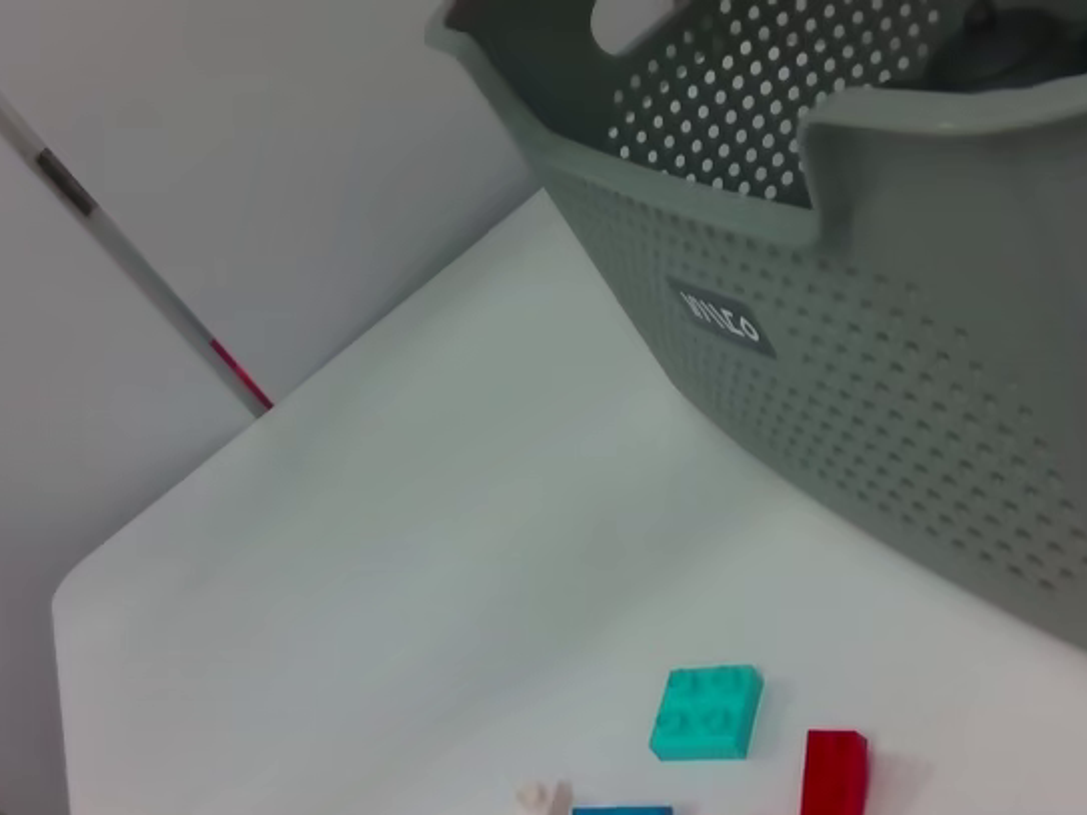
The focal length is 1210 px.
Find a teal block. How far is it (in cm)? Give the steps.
Pixel: (707, 711)
Opposite edges: (657, 712), (757, 712)
Span in the image = 757 - 657 = 100 px
Physical span ≈ 3.3 cm
Depth = focal length * physical span / span in the image = 1210 * 3.3 / 100 = 39.9 cm
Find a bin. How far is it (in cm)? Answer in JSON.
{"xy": [847, 343], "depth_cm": 30.9}
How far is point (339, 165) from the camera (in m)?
0.78
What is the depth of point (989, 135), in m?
0.20
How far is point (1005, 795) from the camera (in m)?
0.33
